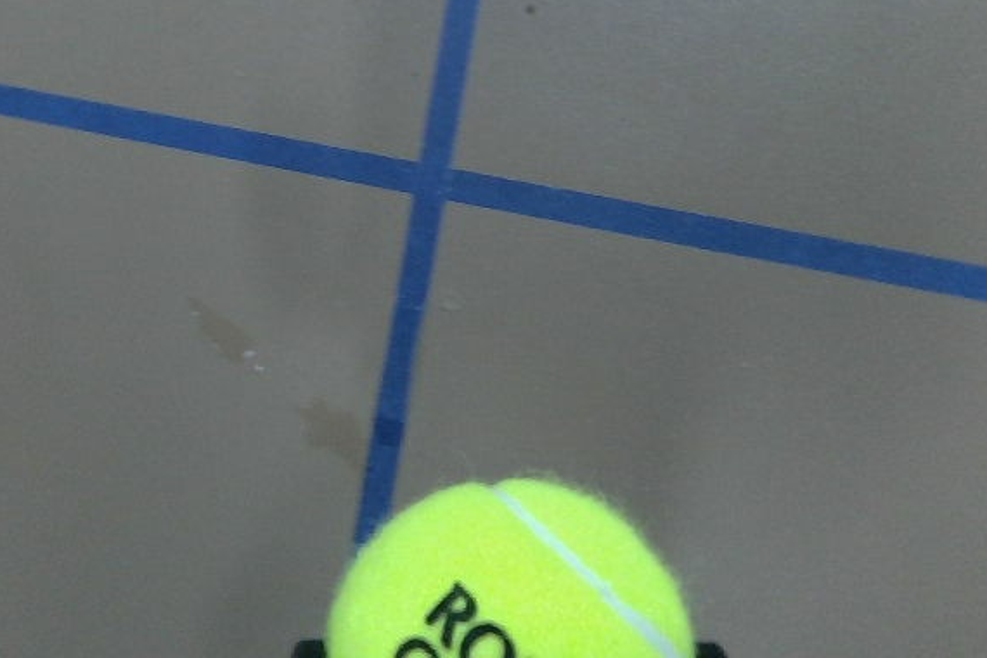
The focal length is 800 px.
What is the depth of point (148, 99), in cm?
24.5
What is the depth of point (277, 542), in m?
0.242
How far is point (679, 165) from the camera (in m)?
0.230
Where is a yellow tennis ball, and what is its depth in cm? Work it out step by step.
Position in the image: (516, 567)
Opposite edges: (352, 567), (664, 567)
Size in the image = 664 − 352 = 312 px
Real size ≈ 5.3 cm
Depth = focal length × real size ÷ size in the image = 800 × 5.3 ÷ 312 = 13.6 cm
